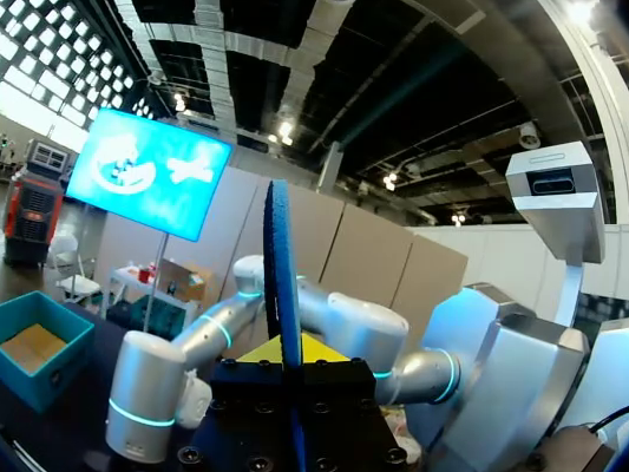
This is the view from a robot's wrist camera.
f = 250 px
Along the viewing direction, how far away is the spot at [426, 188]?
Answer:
315.1 in
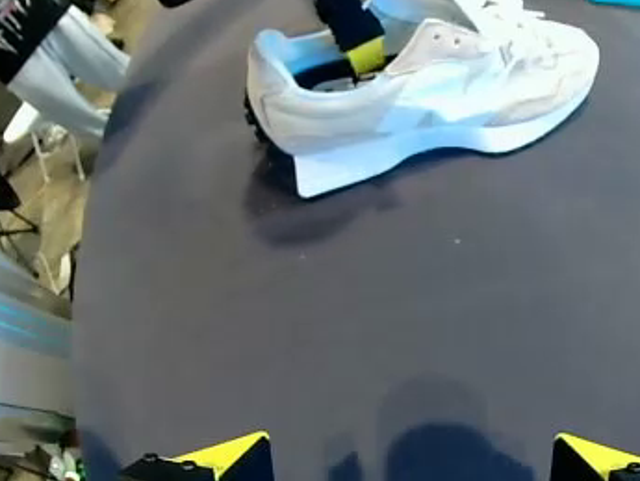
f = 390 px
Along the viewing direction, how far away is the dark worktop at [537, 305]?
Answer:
8.7 in
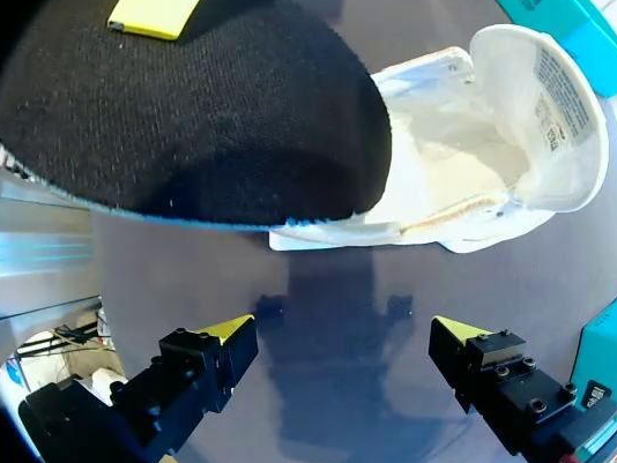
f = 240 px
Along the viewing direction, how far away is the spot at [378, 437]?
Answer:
7.2 in
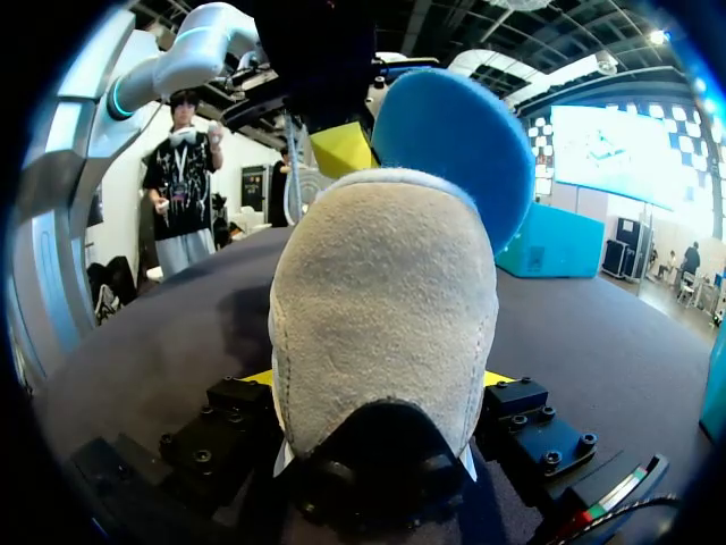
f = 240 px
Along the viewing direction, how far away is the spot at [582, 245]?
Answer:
15.0 in
